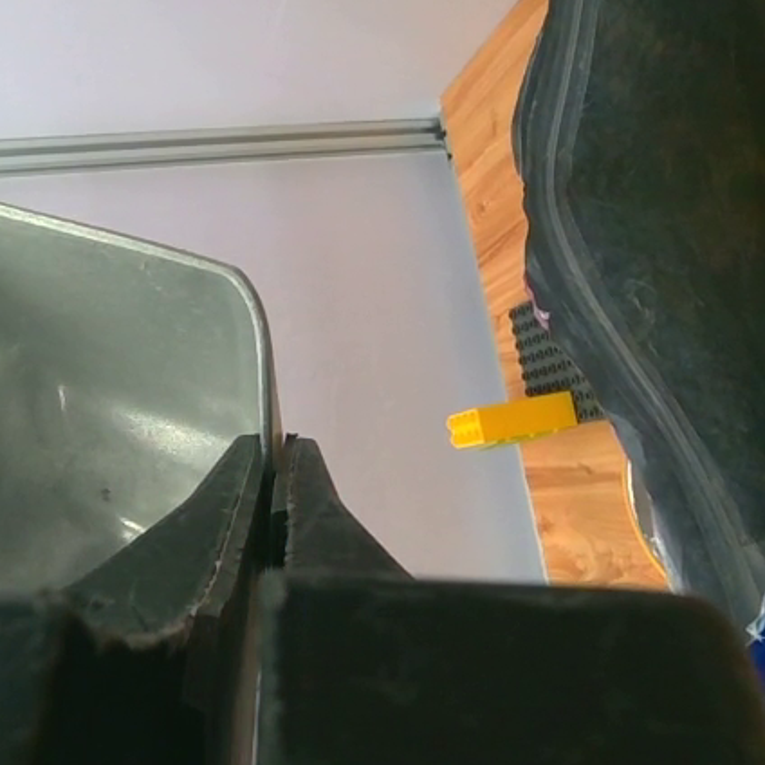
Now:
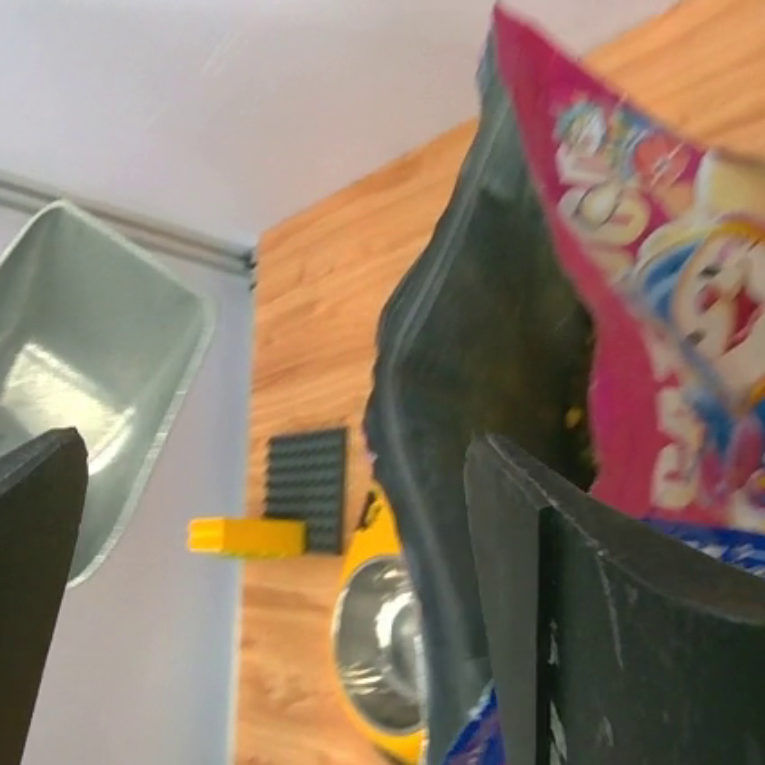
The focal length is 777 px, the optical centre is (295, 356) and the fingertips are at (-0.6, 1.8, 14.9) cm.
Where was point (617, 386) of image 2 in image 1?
out of view
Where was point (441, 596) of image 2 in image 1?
[688, 469]
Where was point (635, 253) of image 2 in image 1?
out of view
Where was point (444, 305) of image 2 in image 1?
[606, 87]
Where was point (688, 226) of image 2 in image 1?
out of view
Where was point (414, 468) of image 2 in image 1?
[613, 310]
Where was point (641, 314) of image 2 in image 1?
out of view
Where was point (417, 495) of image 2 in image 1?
[625, 343]
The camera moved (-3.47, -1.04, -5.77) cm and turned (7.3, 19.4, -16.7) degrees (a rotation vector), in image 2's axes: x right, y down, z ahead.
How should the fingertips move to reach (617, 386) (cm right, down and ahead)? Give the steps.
In image 1: out of view, so can't triangulate
Estimated depth ≈ 23.2 cm
Right of the camera = (x - centre x) × depth / focal length = (617 - 295) × 23.2 / 777 = 9.6 cm
Down from the camera = (y - centre y) × depth / focal length = (386 - 356) × 23.2 / 777 = 0.9 cm
Offset = (right, down, depth) - fingertips = (9.6, 0.9, 23.2) - (-0.6, 1.8, 14.9) = (10.2, -0.9, 8.3) cm
Between the fingers? no
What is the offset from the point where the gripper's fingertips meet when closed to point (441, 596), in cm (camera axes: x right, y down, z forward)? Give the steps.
In image 1: (688, 469)
Lens distortion: small
Without the rotation = (688, 469) rotated by (-7.3, -19.4, 16.7) degrees = (349, 622)
Parallax in x = 349 - 441 = -92 px
Pixels from centre = 349 - 295 = 54 px
Depth = (focal length × move right - pixels from centre × move ahead) / parallax = (777 × (-3.47) - 54 × (-5.77)) / (-92) = (-2696.19 - (-311.58)) / (-92) = -2384.61 / (-92) = 25.9 cm
Right of the camera = (x - centre x) × depth / focal length = (441 - 295) × 25.9 / 777 = 4.9 cm
Down from the camera = (y - centre y) × depth / focal length = (596 - 356) × 25.9 / 777 = 8.0 cm
Offset = (right, down, depth) - fingertips = (4.9, 8.0, 25.9) - (-0.6, 1.8, 14.9) = (5.5, 6.2, 11.0) cm
Between the fingers? no
